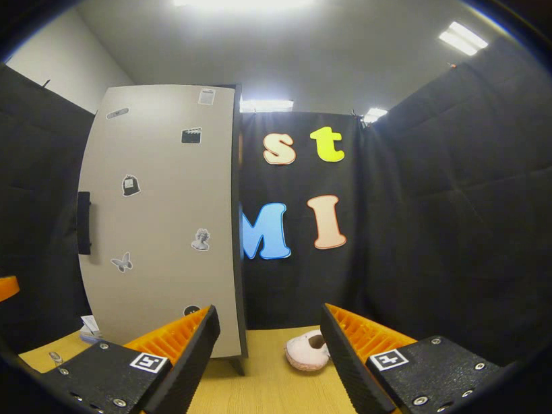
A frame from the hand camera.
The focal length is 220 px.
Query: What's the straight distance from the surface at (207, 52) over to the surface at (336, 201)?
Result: ~216.3 cm
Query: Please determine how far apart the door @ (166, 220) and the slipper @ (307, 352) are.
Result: ~52.6 cm
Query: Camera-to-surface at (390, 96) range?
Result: ~229.5 cm
